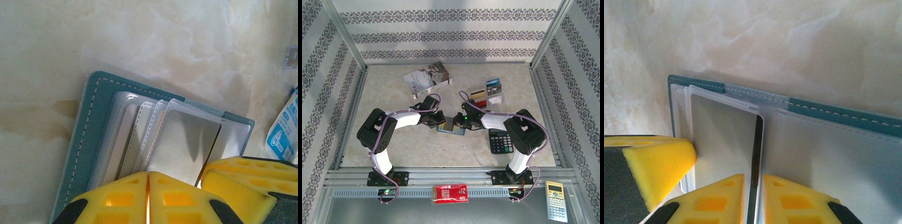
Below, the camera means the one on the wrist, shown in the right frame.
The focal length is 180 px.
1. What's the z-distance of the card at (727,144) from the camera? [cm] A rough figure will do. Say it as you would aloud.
eleven centimetres
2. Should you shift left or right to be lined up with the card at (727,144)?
left
